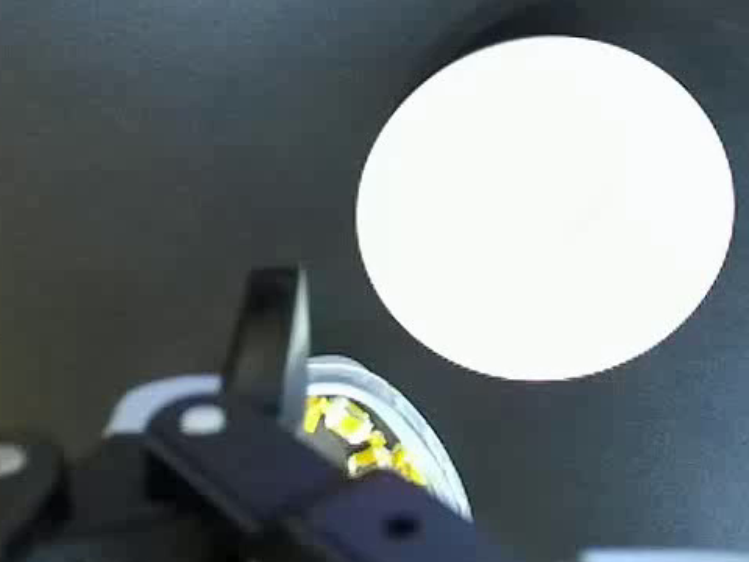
What is the depth value of the candy?
A. 188 millimeters B. 1112 millimeters C. 340 millimeters D. 615 millimeters
D. 615 millimeters
If I'm looking through this camera, how far away is the white bowl?
A. 1193 millimeters B. 559 millimeters
B. 559 millimeters
How broad is the white bowl?
A. 118 millimeters B. 264 millimeters C. 177 millimeters
C. 177 millimeters
